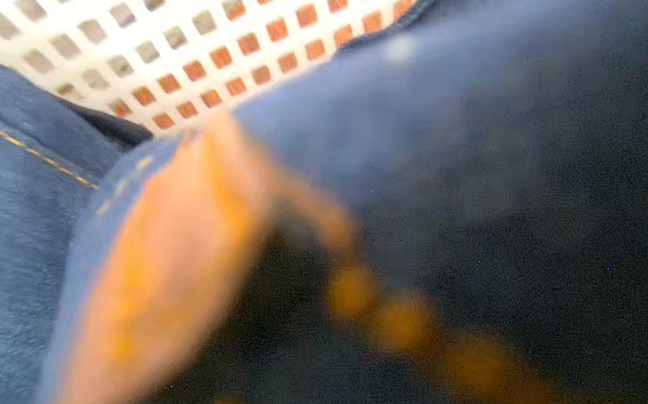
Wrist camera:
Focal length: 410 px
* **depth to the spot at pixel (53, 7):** 11.4 cm.
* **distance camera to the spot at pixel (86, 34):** 12.3 cm.
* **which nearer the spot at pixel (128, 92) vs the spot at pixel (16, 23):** The spot at pixel (16, 23).
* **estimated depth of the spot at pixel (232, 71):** 15.4 cm.
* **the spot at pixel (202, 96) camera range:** 15.7 cm.
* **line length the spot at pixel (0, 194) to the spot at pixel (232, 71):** 9.0 cm.
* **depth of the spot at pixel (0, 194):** 8.6 cm.
